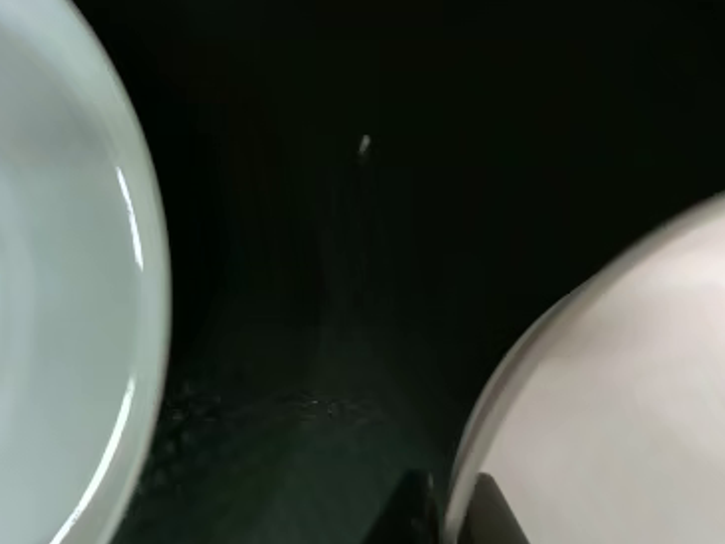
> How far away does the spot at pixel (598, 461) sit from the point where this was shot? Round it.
Estimated at 13 cm.
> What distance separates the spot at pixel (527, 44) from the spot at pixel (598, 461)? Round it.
They're about 9 cm apart.
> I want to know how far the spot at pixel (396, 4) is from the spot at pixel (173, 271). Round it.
Straight line: 8 cm.
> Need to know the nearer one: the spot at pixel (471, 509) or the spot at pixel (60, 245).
The spot at pixel (471, 509) is closer to the camera.
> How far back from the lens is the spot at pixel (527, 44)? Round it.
Maybe 15 cm.
